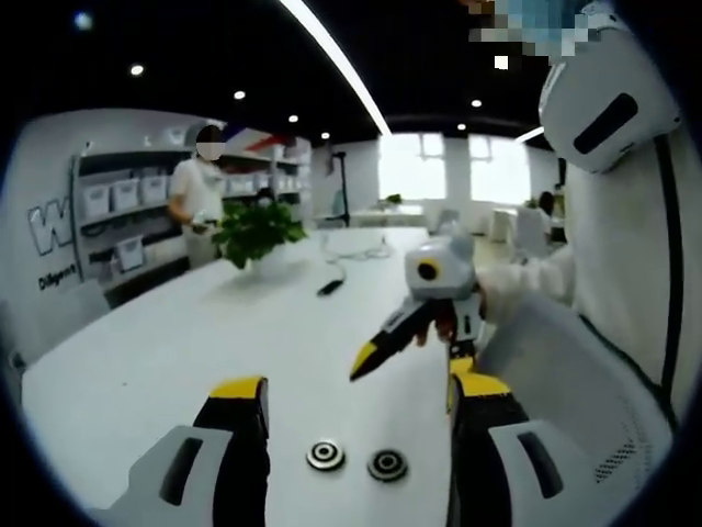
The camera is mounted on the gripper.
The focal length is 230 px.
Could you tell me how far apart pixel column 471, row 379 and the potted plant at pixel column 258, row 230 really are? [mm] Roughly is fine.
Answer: 759
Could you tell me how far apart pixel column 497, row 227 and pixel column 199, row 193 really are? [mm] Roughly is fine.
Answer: 4801
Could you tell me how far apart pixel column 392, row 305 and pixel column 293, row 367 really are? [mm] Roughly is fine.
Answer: 304
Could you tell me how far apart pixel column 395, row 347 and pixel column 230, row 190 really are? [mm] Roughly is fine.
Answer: 2888
